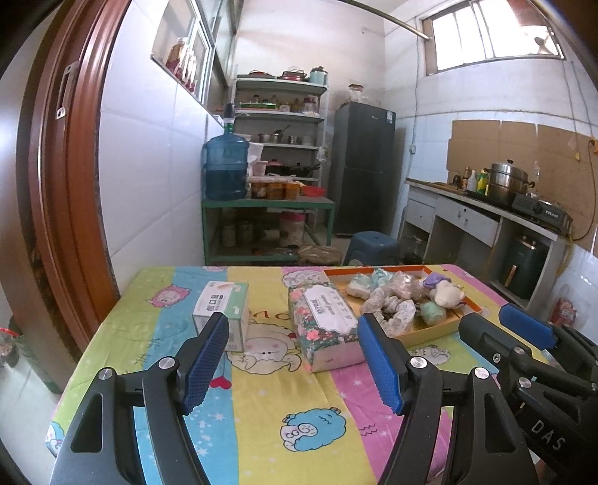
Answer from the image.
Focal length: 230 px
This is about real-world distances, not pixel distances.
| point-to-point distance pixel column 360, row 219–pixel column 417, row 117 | 137.3 cm. |
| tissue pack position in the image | column 325, row 321 |
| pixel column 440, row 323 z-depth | 34.8 cm. |
